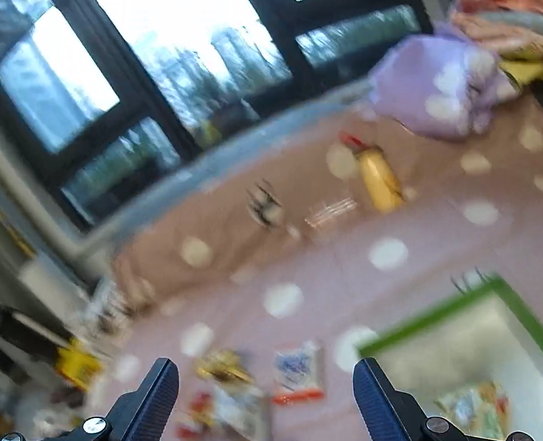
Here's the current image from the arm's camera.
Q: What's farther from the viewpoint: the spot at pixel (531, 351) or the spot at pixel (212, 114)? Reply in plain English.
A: The spot at pixel (212, 114), by depth.
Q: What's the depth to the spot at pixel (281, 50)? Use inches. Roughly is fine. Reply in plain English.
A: That's 44 inches.
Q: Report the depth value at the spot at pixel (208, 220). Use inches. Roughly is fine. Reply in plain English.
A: Maybe 28 inches.
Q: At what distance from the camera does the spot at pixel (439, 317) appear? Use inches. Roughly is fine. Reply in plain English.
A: It's roughly 12 inches from the lens.
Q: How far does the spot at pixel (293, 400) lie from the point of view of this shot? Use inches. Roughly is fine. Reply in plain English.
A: The depth is 14 inches.
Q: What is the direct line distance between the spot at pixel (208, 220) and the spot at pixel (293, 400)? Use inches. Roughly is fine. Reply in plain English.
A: It's about 18 inches.
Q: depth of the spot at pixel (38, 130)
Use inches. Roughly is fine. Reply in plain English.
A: Roughly 43 inches.
